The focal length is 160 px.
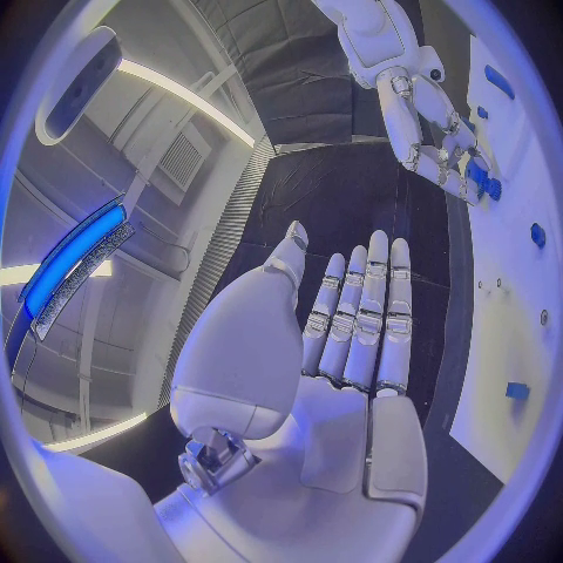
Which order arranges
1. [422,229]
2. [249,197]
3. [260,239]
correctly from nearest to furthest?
[422,229]
[260,239]
[249,197]

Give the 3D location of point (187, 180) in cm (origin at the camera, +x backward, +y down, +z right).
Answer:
(-179.6, -116.5, -136.5)

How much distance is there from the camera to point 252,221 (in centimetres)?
125.7

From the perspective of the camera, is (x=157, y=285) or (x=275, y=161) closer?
(x=275, y=161)

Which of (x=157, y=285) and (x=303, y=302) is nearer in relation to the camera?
(x=303, y=302)

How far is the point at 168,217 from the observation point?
1775 millimetres

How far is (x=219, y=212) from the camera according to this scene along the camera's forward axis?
182.9 cm

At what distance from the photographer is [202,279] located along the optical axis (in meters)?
1.51

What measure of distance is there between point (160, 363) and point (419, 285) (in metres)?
2.43

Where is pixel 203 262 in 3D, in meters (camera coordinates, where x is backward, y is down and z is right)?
(-1.605, -0.193, -0.893)

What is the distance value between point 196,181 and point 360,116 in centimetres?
213.8

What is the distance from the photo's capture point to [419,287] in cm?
58.4

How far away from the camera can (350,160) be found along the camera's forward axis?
36.78 inches

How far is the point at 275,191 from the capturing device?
121.3 cm

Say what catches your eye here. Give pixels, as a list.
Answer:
- glowing blue strip light (70, 251)

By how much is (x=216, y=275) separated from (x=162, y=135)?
161.6cm

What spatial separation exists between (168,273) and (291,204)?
172.5cm

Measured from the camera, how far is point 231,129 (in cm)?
142.5
